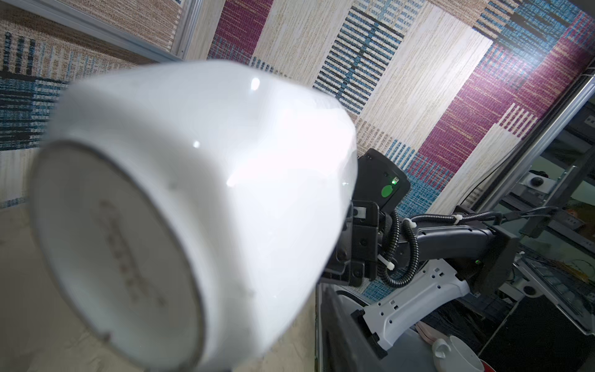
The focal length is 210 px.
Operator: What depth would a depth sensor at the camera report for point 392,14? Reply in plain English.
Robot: About 21.4 inches.
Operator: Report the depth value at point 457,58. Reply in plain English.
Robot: 21.6 inches, roughly.
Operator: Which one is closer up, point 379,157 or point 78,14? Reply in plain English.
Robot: Point 379,157, it seems.
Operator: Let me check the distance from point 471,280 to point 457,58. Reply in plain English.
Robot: Approximately 20.3 inches.
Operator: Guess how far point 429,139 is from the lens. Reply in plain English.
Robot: Somewhere near 23.9 inches.
